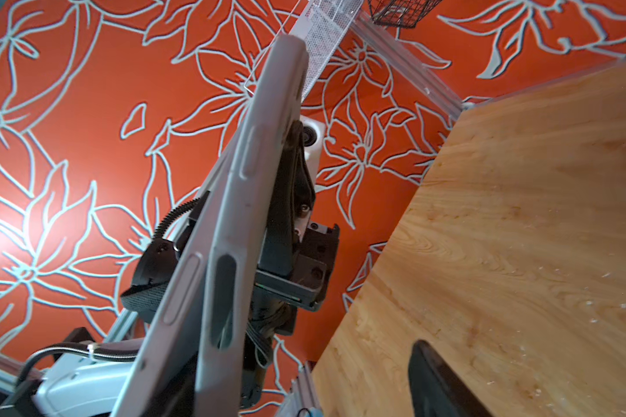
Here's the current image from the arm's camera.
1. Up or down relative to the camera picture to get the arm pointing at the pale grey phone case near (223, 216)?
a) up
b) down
a)
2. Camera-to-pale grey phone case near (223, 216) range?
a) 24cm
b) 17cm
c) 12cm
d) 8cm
d)
